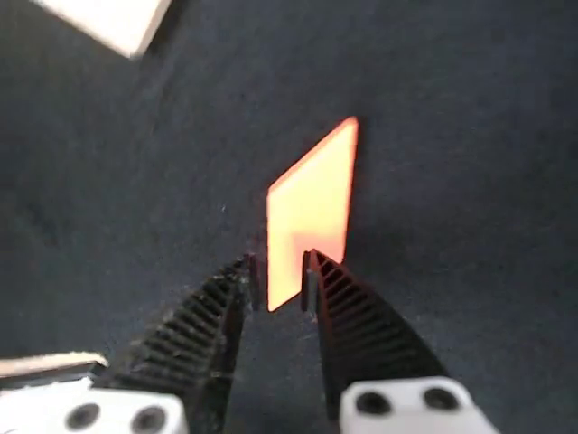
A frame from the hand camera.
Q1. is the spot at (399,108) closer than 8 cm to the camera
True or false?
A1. False.

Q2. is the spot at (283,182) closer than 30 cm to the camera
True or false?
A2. True.

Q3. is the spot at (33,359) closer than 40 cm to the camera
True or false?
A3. True.

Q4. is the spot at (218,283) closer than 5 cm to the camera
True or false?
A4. False.

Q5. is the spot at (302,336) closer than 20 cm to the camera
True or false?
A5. True.

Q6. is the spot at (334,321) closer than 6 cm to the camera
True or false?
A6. False.

